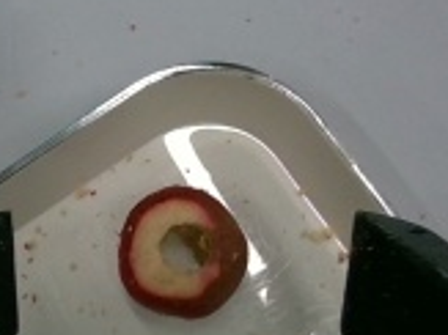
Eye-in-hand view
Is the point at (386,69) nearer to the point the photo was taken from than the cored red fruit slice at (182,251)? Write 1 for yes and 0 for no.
0
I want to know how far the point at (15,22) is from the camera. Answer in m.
Roughly 0.159 metres
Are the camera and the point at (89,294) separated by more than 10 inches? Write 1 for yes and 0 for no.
0
